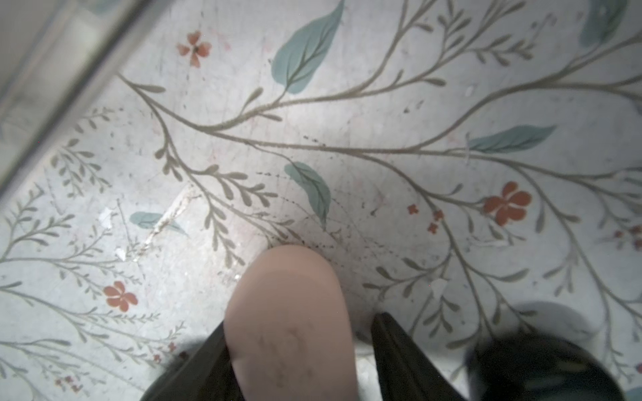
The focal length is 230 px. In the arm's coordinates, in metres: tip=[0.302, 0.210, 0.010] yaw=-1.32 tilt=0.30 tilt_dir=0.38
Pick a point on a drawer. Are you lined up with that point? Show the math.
Drawer: at (44, 69)
Where the gripper would land: (313, 319)
Gap right in the picture ≈ -0.099 m
Gap up in the picture ≈ 0.093 m
Picture right, in the arm's axes = (cos(yaw), sin(yaw)) = (cos(-1.32), sin(-1.32)) = (0.248, -0.969)
Picture up, in the arm's axes = (-sin(yaw), cos(yaw)) = (0.969, 0.248)
Move = gap right · picture right + gap up · picture up = -0.099 · (0.248, -0.969) + 0.093 · (0.969, 0.248) = (0.066, 0.119) m
New position = tip + move = (0.302, 0.210) + (0.066, 0.119) = (0.368, 0.329) m
Length of the move = √(0.066² + 0.119²) = 0.136 m
Lined up (within 0.02 m)? 0.136 ≥ 0.02, so no
